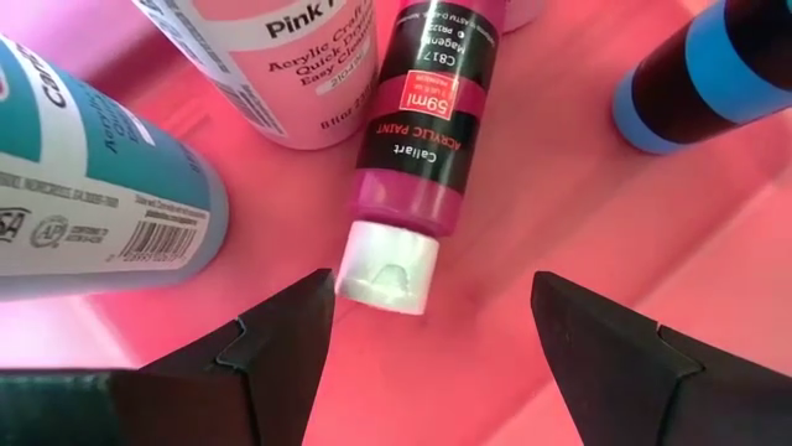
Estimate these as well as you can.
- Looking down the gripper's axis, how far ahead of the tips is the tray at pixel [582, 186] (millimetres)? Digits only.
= 40
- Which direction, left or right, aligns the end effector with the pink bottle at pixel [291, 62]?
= left
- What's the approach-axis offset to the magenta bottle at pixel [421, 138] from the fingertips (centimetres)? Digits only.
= 1.2
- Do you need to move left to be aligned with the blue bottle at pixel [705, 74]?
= No
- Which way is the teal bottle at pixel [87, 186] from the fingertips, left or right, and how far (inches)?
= left 2.8
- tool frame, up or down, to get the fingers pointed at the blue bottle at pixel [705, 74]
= up
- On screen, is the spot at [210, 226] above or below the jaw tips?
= Above
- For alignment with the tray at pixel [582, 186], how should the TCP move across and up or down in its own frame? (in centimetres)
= right 5.4; up 2.1
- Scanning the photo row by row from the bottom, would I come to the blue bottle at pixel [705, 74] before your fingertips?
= No
